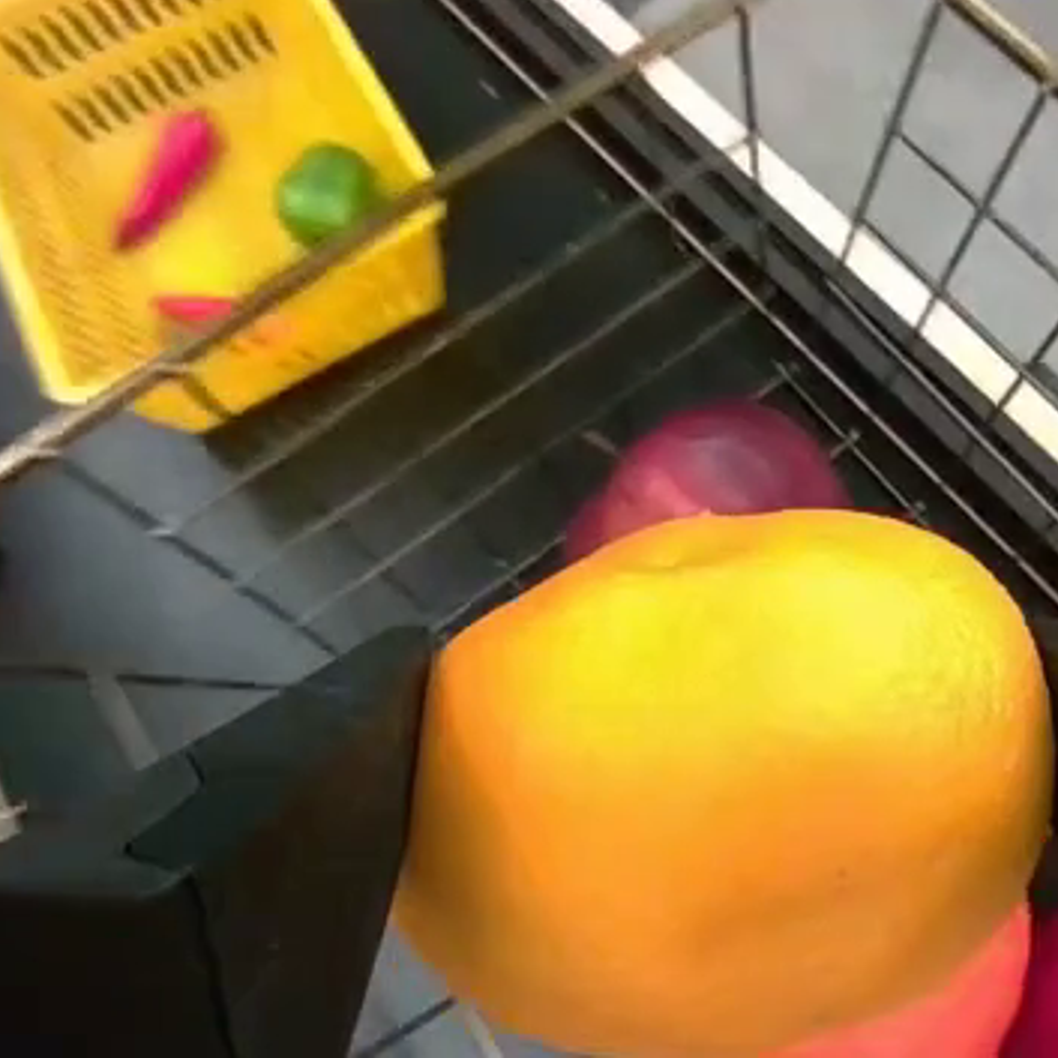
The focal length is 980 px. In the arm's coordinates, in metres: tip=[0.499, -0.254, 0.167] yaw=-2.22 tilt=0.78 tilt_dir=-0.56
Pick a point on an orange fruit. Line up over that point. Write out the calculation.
Orange fruit: at (732, 816)
Spot straight below the gripper: (751, 681)
Offset right in the image ≈ -0.002 m
Offset up in the image ≈ -0.018 m
Image right, in the arm's axes = (cos(yaw), sin(yaw)) = (cos(-2.22), sin(-2.22)) = (-0.605, -0.797)
Image up, in the arm's axes = (-sin(yaw), cos(yaw)) = (0.797, -0.605)
Move = offset right × image right + offset up × image up = -0.002 × (-0.605, -0.797) + (-0.018) × (0.797, -0.605) = (-0.013, 0.012) m
Target = tip + move = (0.499, -0.254) + (-0.013, 0.012) = (0.486, -0.242) m
Length of the move = √((-0.013)² + 0.012²) = 0.018 m
Already lined up (within 0.02 m)? 0.018 < 0.02, so yes
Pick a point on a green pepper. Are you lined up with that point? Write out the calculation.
Green pepper: at (325, 193)
Spot straight below the gripper: (751, 681)
Offset right in the image ≈ -0.122 m
Offset up in the image ≈ 0.180 m
Image right, in the arm's axes = (cos(yaw), sin(yaw)) = (cos(-2.22), sin(-2.22)) = (-0.605, -0.797)
Image up, in the arm's axes = (-sin(yaw), cos(yaw)) = (0.797, -0.605)
Move = offset right × image right + offset up × image up = -0.122 × (-0.605, -0.797) + 0.180 × (0.797, -0.605) = (0.217, -0.012) m
Target = tip + move = (0.499, -0.254) + (0.217, -0.012) = (0.716, -0.266) m
Length of the move = √(0.217² + (-0.012)²) = 0.217 m
Lined up (within 0.02 m)? 0.217 ≥ 0.02, so no
